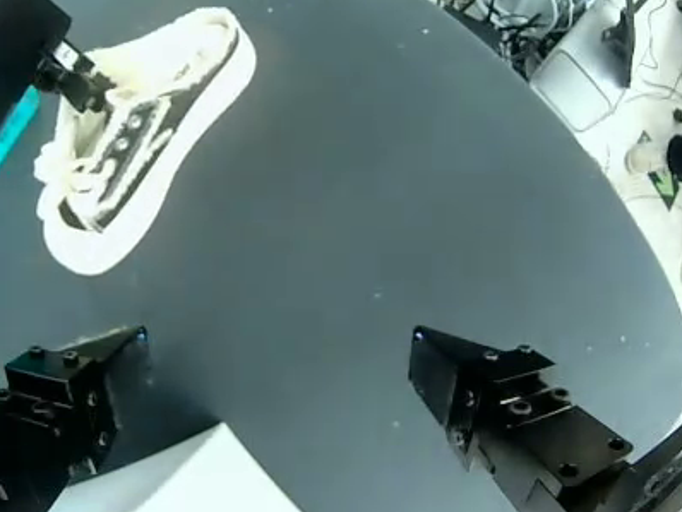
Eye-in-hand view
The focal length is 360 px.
(1) Estimate the distance between the camera and point (372, 52).
Solution: 27.3 cm
(2) distance from camera to point (321, 324)?
Solution: 27.3 cm
(3) Now find how far point (405, 40) is from point (225, 7).
Solution: 18.0 cm
(4) Is point (508, 418) more remote from the camera than point (225, 7)? Yes or no?
Solution: no
